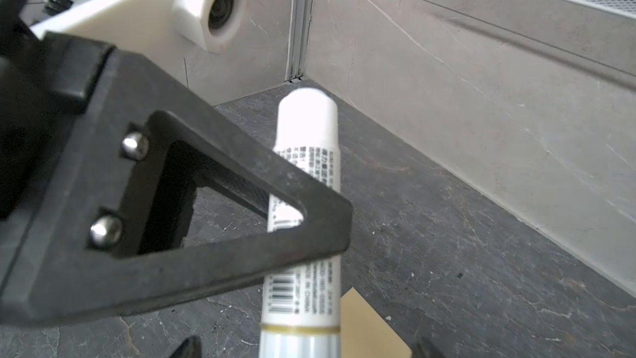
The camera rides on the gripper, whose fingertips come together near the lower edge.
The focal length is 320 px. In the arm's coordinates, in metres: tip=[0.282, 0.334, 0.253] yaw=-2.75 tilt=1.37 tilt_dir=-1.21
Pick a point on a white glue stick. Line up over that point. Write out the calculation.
White glue stick: pixel (302, 325)
Going straight down, the gripper lands at: (305, 350)
Error right in the image ≈ -0.002 m
Error up in the image ≈ 0.002 m
Image right, in the arm's axes = (cos(yaw), sin(yaw)) = (cos(-2.75), sin(-2.75)) = (-0.924, -0.382)
Image up, in the arm's axes = (-sin(yaw), cos(yaw)) = (0.382, -0.924)
Move = error right × image right + error up × image up = -0.002 × (-0.924, -0.382) + 0.002 × (0.382, -0.924) = (0.003, -0.001) m
Target = tip + move = (0.282, 0.334) + (0.003, -0.001) = (0.285, 0.333) m
Distance to move = √(0.003² + (-0.001)²) = 0.003 m
Already lined up (within 0.02 m)? 0.003 < 0.02, so yes
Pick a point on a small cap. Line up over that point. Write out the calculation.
Small cap: pixel (308, 109)
Going straight down, the gripper lands at: (305, 350)
Error right in the image ≈ -0.004 m
Error up in the image ≈ 0.061 m
Image right, in the arm's axes = (cos(yaw), sin(yaw)) = (cos(-2.75), sin(-2.75)) = (-0.924, -0.382)
Image up, in the arm's axes = (-sin(yaw), cos(yaw)) = (0.382, -0.924)
Move = error right × image right + error up × image up = -0.004 × (-0.924, -0.382) + 0.061 × (0.382, -0.924) = (0.027, -0.055) m
Target = tip + move = (0.282, 0.334) + (0.027, -0.055) = (0.309, 0.279) m
Distance to move = √(0.027² + (-0.055)²) = 0.061 m
Already lined up (within 0.02 m)? 0.061 ≥ 0.02, so no
